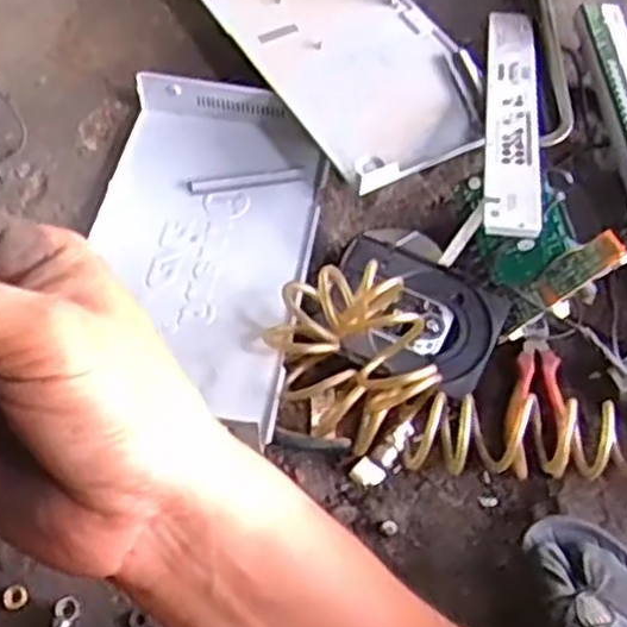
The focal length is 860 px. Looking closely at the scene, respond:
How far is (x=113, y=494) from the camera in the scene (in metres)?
0.259

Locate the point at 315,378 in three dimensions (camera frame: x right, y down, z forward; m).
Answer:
(0.003, 0.066, 0.876)

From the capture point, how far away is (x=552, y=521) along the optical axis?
0.761 meters

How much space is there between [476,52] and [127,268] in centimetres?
49.1

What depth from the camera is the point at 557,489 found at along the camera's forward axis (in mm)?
796

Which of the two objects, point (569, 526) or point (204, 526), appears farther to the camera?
point (569, 526)

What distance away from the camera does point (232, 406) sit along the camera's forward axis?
2.660 ft

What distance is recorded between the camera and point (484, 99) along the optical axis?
3.196ft

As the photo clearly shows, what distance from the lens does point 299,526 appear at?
29.8cm

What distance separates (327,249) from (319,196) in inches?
3.17

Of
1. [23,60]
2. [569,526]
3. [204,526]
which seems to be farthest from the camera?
[23,60]

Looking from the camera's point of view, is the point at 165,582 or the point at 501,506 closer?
the point at 165,582

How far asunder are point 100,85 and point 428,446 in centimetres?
60.6

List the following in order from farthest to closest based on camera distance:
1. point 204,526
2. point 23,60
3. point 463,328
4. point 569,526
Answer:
1. point 23,60
2. point 463,328
3. point 569,526
4. point 204,526

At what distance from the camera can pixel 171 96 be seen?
1007 millimetres

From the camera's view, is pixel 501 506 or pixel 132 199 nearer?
pixel 501 506

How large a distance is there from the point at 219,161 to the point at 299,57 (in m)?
0.156

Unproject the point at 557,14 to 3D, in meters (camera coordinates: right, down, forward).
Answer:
(0.302, -0.370, 1.051)

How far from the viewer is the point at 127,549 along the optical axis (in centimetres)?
27.5

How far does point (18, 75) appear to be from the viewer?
105.8 cm

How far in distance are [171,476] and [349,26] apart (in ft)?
2.842

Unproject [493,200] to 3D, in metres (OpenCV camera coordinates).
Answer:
(0.177, -0.111, 0.840)

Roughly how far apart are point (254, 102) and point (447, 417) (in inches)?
17.31
